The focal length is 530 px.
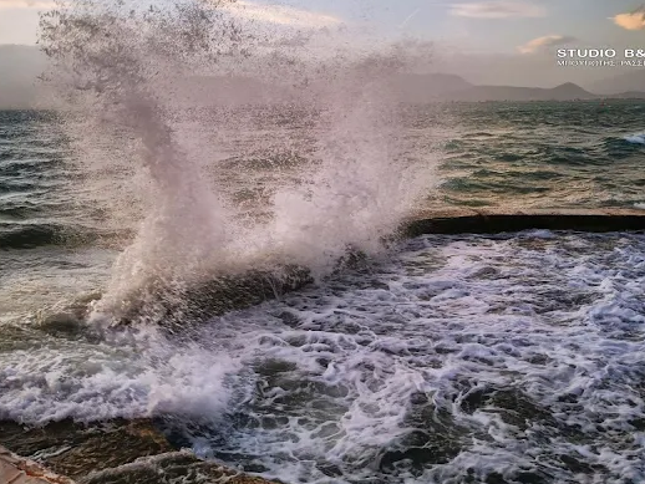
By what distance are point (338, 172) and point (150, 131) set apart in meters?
2.99

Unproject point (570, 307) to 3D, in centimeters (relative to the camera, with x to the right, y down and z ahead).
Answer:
(243, 64, 523)

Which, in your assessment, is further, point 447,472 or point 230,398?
point 230,398

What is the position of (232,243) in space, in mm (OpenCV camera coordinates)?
(-1094, 15, 6468)

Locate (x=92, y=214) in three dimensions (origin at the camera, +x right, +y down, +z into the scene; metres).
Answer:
(-4.58, -0.55, 10.63)

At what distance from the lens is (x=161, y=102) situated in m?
6.26

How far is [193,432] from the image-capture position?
326 centimetres

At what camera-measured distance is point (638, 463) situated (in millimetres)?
2933

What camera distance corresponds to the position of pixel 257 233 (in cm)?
704

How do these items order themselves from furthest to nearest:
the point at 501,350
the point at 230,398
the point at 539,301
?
the point at 539,301 → the point at 501,350 → the point at 230,398

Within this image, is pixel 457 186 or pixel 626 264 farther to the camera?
pixel 457 186

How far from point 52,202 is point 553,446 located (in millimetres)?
11889

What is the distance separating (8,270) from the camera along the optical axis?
272 inches

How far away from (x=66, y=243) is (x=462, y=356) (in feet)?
22.1

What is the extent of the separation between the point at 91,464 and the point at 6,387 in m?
1.12

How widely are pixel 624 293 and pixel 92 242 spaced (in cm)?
738

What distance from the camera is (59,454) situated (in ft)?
9.44

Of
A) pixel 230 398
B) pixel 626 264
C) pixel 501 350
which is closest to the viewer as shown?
pixel 230 398

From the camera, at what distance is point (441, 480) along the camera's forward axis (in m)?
2.81

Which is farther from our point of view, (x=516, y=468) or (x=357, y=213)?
(x=357, y=213)

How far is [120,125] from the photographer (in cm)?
618

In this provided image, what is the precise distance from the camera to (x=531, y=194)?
1287 centimetres

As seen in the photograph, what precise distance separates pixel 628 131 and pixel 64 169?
31799 mm
